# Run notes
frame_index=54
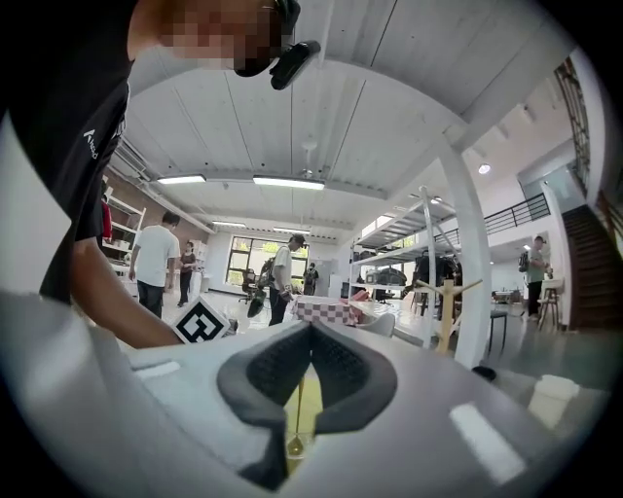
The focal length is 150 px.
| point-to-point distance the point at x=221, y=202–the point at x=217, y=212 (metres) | 0.69 |
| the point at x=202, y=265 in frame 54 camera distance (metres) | 5.41 |
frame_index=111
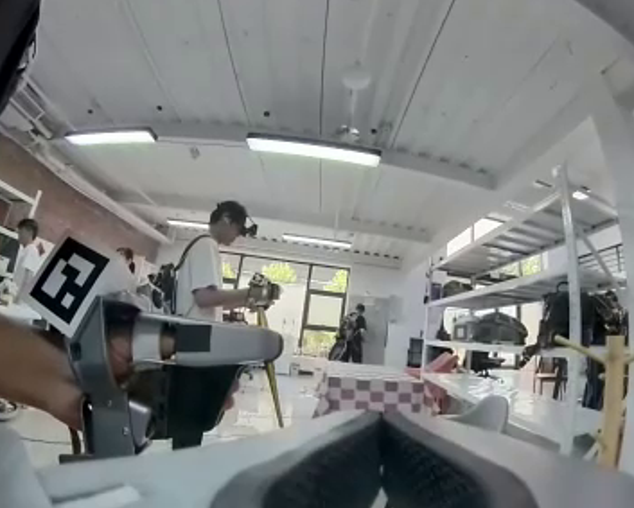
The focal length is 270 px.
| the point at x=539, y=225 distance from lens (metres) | 1.56 |
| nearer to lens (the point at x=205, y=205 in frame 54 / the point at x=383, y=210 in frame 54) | point at x=383, y=210 in frame 54 |
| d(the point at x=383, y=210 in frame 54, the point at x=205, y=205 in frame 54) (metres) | 5.63 |
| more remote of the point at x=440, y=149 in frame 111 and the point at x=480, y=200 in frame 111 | point at x=480, y=200 in frame 111 |
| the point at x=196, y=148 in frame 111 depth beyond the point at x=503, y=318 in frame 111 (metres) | 1.80 |
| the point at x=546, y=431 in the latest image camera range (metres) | 0.92 |
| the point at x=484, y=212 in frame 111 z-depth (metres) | 3.22 |
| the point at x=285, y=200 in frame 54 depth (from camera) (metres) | 4.00 |
